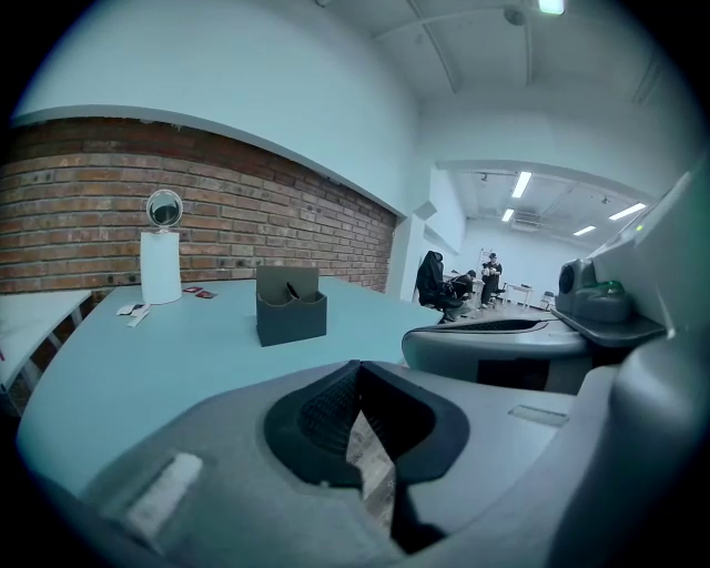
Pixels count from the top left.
The extra depth of the point at (x=425, y=224) over the holder at (x=291, y=307) is 1746 millimetres.
Between the point at (x=421, y=313) and the point at (x=252, y=382), the lens is nearest to the point at (x=252, y=382).
Seen from the camera, the point at (x=383, y=223) lies at a depth of 1590 millimetres.
The segment joining the holder at (x=291, y=307) and the point at (x=383, y=223) has a length of 1462 millimetres.
The point at (x=297, y=158) lies at roughly 714 millimetres from the camera.
